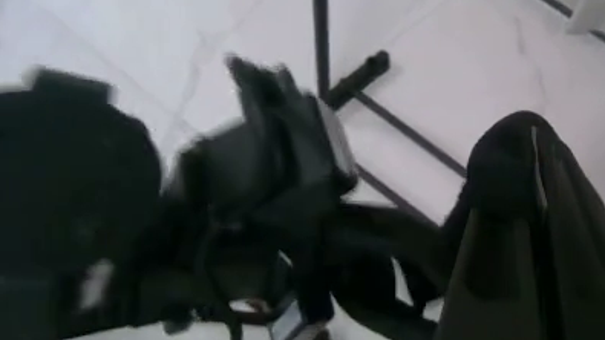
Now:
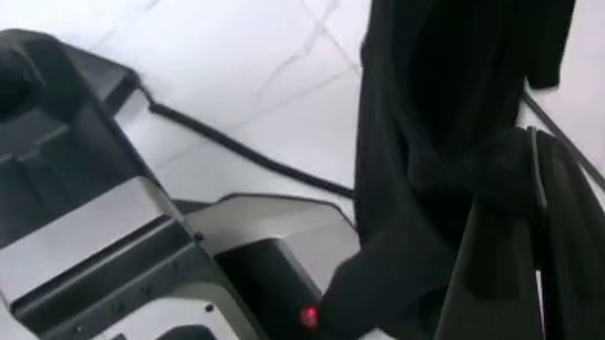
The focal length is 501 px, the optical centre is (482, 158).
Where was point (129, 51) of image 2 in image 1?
out of view
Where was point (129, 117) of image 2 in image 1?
out of view
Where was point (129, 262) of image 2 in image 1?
out of view
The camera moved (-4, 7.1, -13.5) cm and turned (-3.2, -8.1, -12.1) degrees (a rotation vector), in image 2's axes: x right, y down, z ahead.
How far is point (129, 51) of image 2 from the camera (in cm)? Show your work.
Same point in image 1: out of view, so can't triangulate
Estimated depth ≈ 103.9 cm
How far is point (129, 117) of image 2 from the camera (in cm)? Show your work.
Same point in image 1: out of view, so can't triangulate
Estimated depth ≈ 98.4 cm
